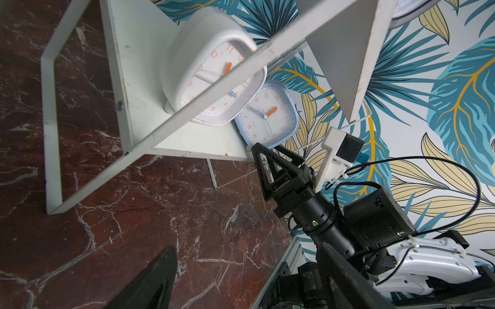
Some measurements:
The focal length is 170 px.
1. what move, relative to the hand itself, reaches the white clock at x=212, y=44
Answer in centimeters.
left 2.6; up 9.8; forward 8.6
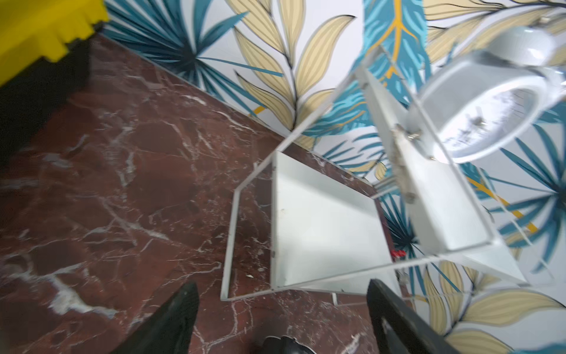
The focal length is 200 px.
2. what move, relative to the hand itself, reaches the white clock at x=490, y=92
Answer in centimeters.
right 15.2; up 7.4; forward 9.2
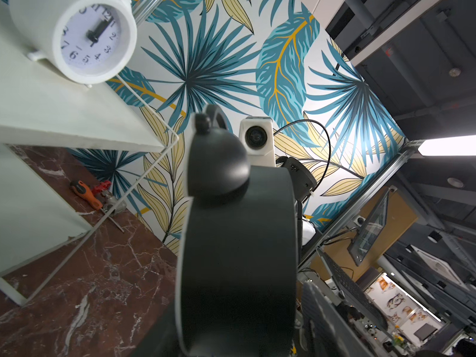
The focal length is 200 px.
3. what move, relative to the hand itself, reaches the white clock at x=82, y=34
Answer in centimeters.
left 15.6; up 11.7; forward 16.4
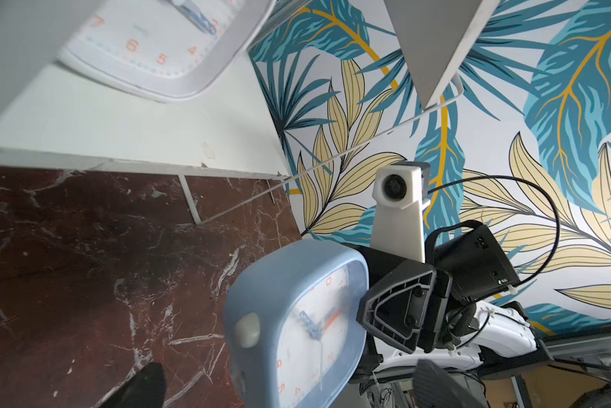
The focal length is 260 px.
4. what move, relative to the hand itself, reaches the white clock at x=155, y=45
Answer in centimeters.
left 6.4; up 10.4; forward 8.4
